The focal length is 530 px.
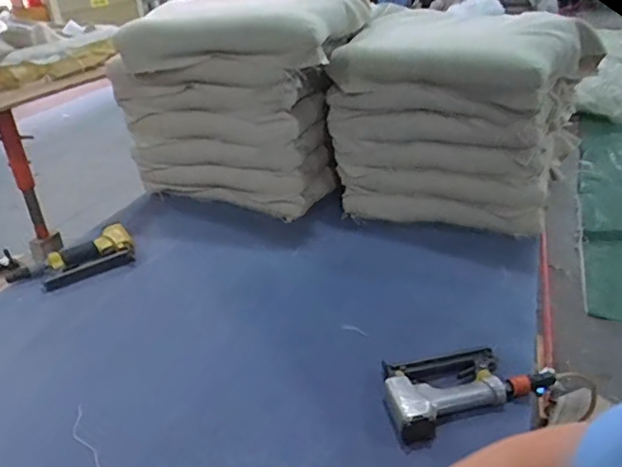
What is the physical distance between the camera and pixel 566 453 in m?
0.37

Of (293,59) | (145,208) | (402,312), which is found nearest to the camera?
(402,312)

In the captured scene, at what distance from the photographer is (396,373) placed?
0.80m

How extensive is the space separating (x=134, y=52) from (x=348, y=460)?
91.8 cm

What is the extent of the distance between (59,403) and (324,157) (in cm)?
75.3

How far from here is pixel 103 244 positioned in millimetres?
1172

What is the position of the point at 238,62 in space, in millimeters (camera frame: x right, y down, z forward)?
(-148, -348, 1092)

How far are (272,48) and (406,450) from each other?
2.780 feet

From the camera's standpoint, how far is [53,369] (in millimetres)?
882

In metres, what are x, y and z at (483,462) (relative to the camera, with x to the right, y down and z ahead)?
(0.133, 0.176, 0.407)

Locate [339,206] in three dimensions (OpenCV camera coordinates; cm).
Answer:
(6.9, -6.5, 127.9)

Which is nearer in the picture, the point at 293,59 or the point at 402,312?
the point at 402,312

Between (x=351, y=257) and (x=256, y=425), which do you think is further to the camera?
(x=351, y=257)

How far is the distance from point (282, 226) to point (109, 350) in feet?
1.65

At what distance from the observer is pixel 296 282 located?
3.530 ft

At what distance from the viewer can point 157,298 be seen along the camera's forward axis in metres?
1.04

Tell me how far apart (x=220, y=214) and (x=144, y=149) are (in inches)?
9.64

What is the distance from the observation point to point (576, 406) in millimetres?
1593

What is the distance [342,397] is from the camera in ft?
2.72

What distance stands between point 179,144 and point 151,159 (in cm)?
11.2

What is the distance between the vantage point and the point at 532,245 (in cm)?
117.9

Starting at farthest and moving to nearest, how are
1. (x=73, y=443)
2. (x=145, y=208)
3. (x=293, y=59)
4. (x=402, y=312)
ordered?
(x=145, y=208), (x=293, y=59), (x=402, y=312), (x=73, y=443)

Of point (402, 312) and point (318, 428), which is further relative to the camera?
point (402, 312)
